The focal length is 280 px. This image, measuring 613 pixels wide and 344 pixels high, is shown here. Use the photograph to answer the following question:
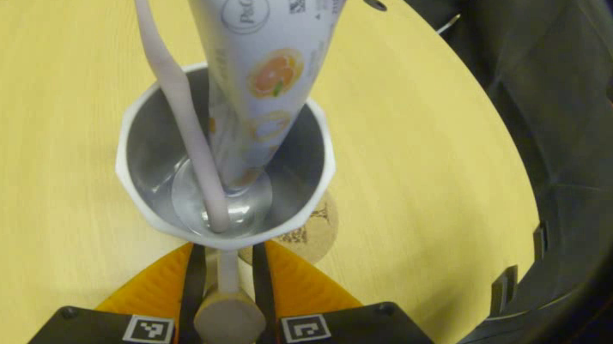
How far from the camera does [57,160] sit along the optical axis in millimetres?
163

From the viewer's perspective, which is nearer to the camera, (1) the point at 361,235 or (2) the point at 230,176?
(2) the point at 230,176

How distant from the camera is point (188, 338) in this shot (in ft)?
0.221

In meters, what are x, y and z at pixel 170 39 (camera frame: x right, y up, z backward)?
(-0.147, 0.170, -0.248)

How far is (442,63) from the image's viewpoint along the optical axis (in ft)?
1.532

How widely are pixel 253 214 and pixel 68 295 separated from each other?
0.172 metres

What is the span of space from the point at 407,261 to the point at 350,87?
234 millimetres

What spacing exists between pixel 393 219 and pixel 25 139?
0.374 m

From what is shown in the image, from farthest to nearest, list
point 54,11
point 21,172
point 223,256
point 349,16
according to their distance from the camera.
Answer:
point 349,16 → point 54,11 → point 21,172 → point 223,256

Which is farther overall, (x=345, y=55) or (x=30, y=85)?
(x=345, y=55)

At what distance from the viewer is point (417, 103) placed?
14.41 inches

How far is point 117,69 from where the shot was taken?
0.211 meters

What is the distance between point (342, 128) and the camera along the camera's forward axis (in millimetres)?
292

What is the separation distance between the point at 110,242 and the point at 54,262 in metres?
0.056

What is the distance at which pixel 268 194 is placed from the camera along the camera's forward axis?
0.159m

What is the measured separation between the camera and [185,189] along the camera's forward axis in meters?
0.141

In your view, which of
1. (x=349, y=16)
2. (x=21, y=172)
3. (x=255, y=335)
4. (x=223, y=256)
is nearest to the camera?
(x=255, y=335)

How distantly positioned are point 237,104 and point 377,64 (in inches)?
13.62

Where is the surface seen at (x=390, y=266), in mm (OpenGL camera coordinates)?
(90, -108, -257)

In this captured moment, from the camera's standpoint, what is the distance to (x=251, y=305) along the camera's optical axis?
0.085m

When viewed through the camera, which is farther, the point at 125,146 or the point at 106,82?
the point at 106,82

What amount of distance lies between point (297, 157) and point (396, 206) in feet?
0.625

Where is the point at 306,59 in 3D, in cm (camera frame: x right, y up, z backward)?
(0.1, 3.4, -6.8)
